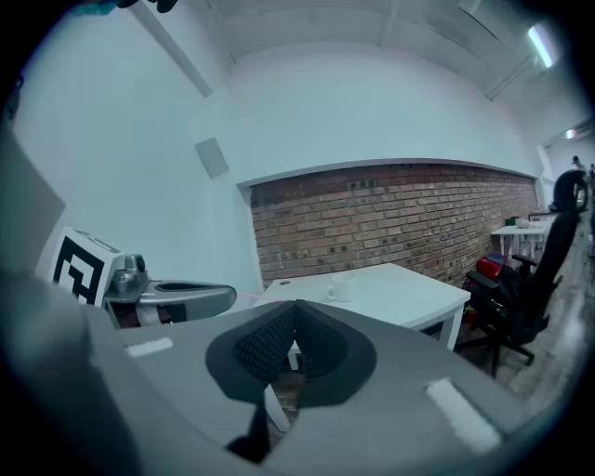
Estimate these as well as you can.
- Could you estimate how far the spot at 348,165 is from the camera?
- 807mm.
- What is the distance between the spot at 186,316 and the spot at 371,229, measured point to point?
- 980mm.
- What's the 3D distance the spot at 363,149 to the spot at 230,187?
- 836mm.
- What distance separates the spot at 371,229 from the camera?
- 872mm.
